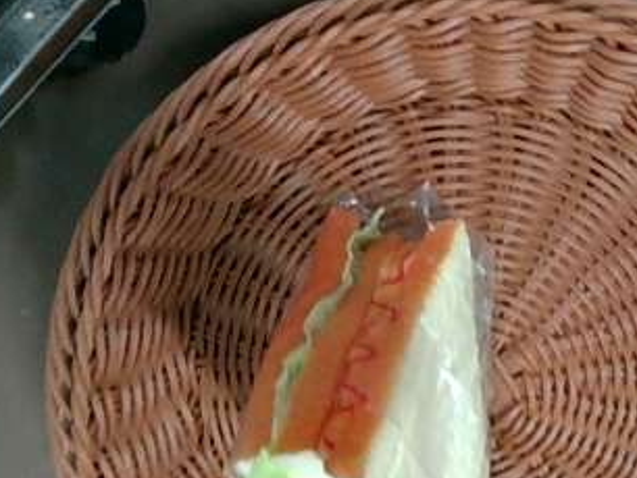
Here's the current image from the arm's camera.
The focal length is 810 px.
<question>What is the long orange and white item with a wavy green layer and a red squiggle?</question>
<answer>a wrapped sandwich or hot dog</answer>
<question>Report the depth value at the sandwich at column 371, row 397. I need it in centimetres. A rough figure will do.</question>
<answer>21 centimetres</answer>
<question>Is the spot at pixel column 540, row 171 more than 50 centimetres from where the picture was taken? True or false?</question>
<answer>false</answer>
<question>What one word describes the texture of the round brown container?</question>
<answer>woven</answer>
<question>Next: the spot at pixel column 34, row 335 or the spot at pixel column 336, row 250, which is closer to the camera?</question>
<answer>the spot at pixel column 336, row 250</answer>
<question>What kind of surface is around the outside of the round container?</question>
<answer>a plain dark grey surface</answer>
<question>Check: the spot at pixel column 442, row 310 nearer than 58 centimetres to camera? True or false?</question>
<answer>true</answer>
